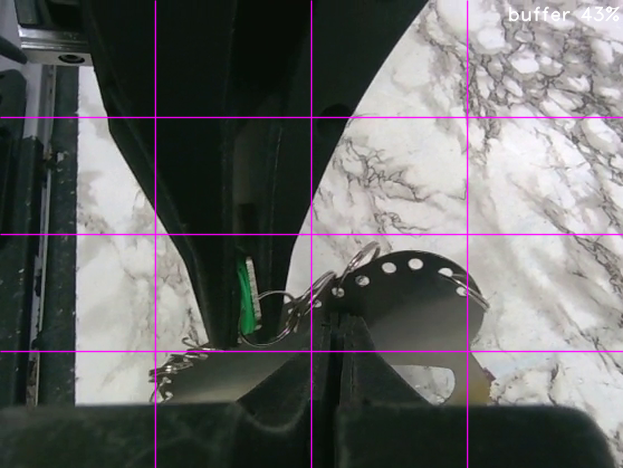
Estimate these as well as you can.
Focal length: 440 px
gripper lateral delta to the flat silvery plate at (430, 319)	29 mm to the right
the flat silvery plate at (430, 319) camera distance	146 mm
